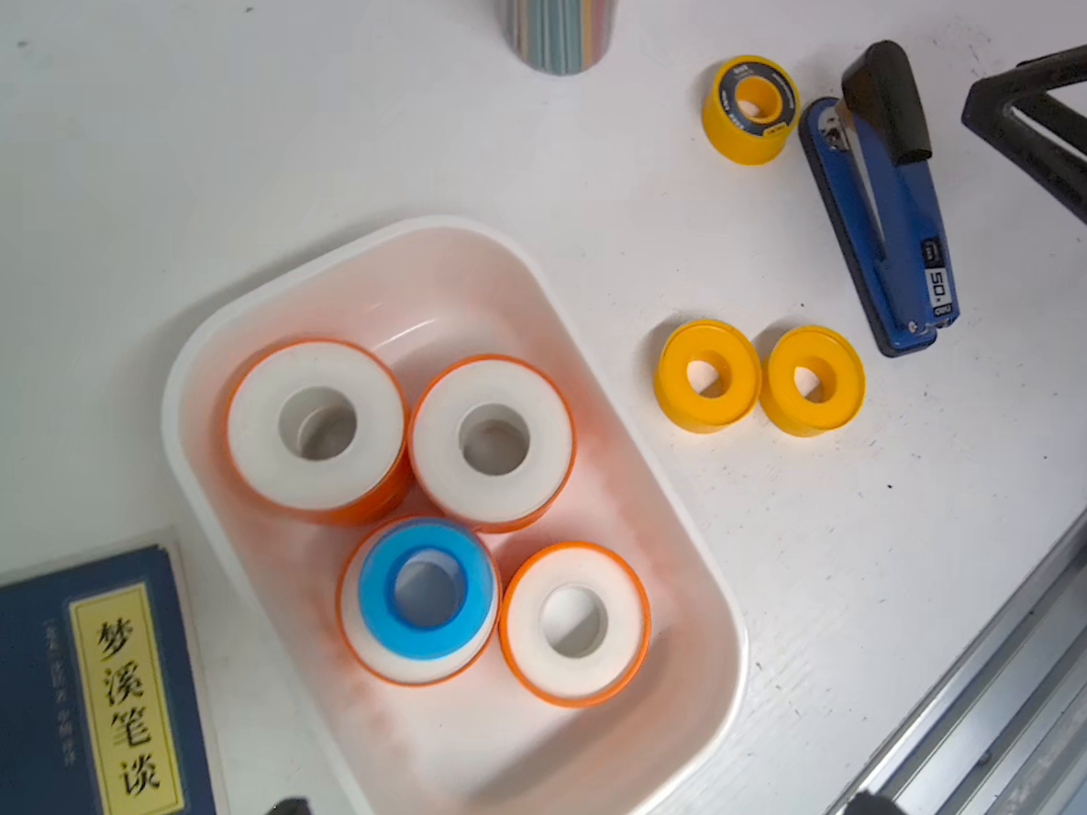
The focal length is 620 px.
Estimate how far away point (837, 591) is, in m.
0.335
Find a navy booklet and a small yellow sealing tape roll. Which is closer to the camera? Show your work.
Navy booklet: at (32, 787), depth ≈ 25.2 cm
Small yellow sealing tape roll: at (753, 102), depth ≈ 37.6 cm
Depths: 25.2 < 37.6
Answer: navy booklet
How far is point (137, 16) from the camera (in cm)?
32.7
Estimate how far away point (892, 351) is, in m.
0.360
